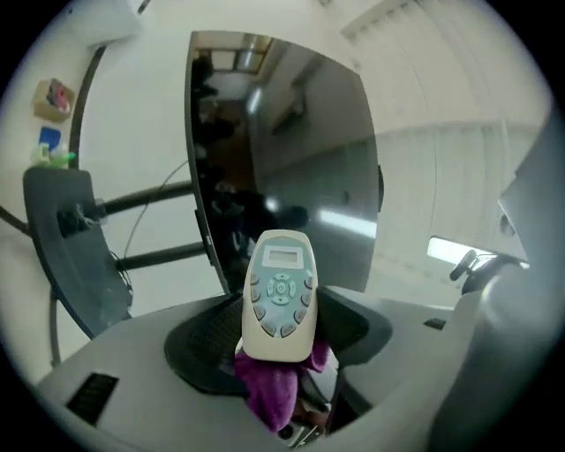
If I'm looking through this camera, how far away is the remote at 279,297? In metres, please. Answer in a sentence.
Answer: From the lens, the remote at 279,297 is about 0.082m away.
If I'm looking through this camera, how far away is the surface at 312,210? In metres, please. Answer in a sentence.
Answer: From the lens, the surface at 312,210 is about 0.391m away.
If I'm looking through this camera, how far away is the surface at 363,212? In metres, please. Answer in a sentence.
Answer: From the lens, the surface at 363,212 is about 0.522m away.
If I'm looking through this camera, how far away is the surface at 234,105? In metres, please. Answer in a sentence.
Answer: From the lens, the surface at 234,105 is about 0.237m away.
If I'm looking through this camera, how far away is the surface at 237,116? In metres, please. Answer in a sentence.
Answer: From the lens, the surface at 237,116 is about 0.247m away.
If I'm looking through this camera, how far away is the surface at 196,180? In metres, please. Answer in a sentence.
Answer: From the lens, the surface at 196,180 is about 0.244m away.
